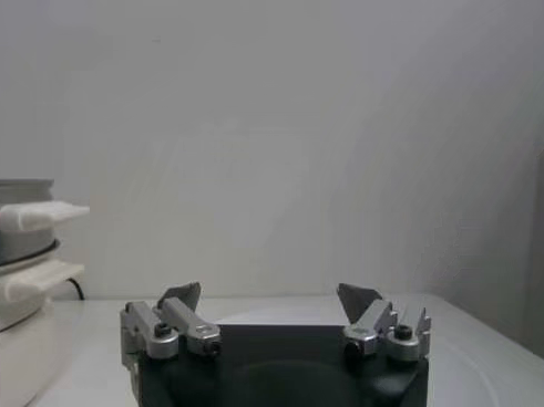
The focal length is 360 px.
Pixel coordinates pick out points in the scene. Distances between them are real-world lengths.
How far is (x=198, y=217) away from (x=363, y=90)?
374mm

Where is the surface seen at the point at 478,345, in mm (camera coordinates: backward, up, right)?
(-490, -188, 272)

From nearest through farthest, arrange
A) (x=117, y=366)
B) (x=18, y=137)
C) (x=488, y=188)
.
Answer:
(x=117, y=366)
(x=18, y=137)
(x=488, y=188)

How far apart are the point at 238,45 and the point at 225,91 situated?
8.2cm

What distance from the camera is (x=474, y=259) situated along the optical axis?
70.0cm

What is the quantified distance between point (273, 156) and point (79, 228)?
37.7cm

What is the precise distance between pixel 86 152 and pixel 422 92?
24.05 inches

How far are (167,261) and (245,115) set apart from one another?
0.987ft

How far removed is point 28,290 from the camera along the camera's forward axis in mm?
302

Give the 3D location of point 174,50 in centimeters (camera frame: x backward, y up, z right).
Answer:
(-62.8, 26.9, -17.2)

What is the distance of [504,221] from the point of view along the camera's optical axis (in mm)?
696

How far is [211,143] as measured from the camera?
64.6 cm

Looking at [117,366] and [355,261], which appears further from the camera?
[355,261]

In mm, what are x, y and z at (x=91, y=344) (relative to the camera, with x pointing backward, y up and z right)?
(-473, -190, -244)

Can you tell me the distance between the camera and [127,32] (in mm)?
620

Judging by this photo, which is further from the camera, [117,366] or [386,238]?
[386,238]

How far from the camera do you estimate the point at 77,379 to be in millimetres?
389

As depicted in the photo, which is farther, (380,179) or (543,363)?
(380,179)

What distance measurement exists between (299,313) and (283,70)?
418 millimetres

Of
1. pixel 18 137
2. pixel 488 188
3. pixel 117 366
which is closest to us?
pixel 117 366

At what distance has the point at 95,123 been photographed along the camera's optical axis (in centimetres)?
62.9

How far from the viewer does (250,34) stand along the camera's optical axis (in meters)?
0.63

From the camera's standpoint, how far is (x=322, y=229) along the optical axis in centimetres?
67.4
